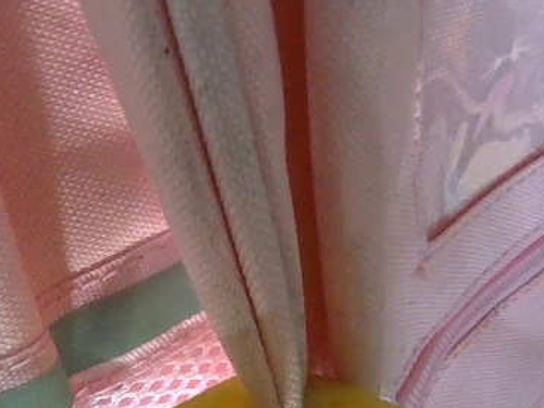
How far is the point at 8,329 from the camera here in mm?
85

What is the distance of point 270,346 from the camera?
0.081 metres

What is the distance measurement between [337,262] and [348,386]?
0.019 m

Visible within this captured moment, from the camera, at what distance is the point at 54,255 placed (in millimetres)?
91

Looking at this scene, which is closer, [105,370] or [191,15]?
[191,15]

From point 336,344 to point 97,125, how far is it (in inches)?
2.10

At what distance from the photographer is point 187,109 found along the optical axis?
2.78 inches

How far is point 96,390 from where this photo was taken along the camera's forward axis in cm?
10.2

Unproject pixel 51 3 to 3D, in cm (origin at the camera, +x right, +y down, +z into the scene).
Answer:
(-3.0, -2.7, 7.9)

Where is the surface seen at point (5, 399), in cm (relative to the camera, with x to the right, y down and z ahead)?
(-4.0, 2.9, 8.7)

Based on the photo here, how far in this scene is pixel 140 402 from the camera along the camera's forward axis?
107 mm

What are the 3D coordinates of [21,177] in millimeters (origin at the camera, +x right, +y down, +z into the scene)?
(-36, -4, 85)

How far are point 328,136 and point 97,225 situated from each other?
0.127ft

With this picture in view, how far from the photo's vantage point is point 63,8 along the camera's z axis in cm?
8.0

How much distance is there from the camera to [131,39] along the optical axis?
6.8 centimetres

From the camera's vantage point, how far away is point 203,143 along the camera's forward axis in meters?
0.073

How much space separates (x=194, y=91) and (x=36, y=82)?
0.027 m

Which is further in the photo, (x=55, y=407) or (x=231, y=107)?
(x=55, y=407)

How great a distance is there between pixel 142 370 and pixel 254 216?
4.6 centimetres

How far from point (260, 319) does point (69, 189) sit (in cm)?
3.5

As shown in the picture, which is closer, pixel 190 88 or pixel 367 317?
pixel 190 88
